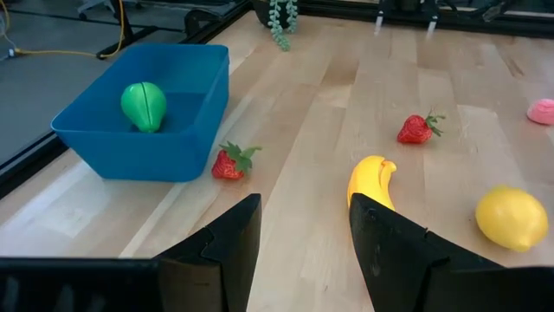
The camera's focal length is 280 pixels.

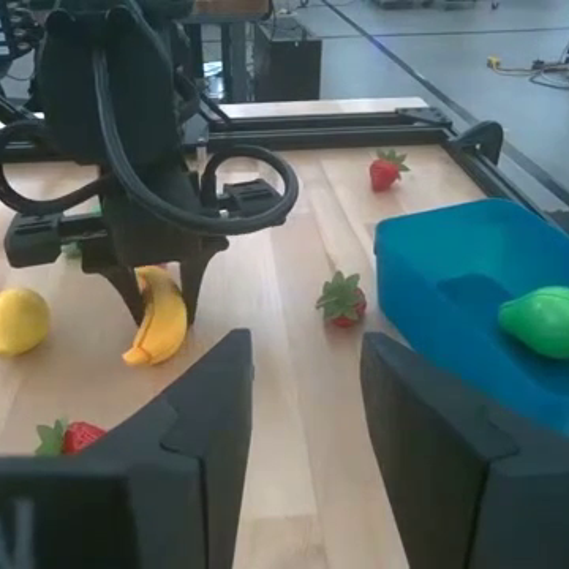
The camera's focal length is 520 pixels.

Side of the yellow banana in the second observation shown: left.
